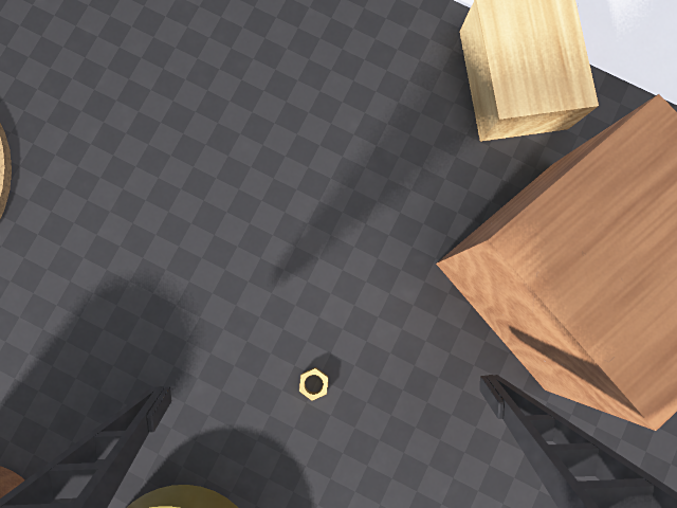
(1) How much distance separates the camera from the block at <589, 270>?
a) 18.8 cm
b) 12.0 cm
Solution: b
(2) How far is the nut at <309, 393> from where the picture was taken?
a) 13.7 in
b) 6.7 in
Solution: b
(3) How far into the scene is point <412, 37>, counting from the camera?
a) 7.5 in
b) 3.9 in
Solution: a
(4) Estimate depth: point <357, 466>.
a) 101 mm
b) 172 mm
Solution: b
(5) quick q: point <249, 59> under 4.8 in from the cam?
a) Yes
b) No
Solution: b
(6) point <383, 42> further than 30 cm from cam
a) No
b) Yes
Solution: a
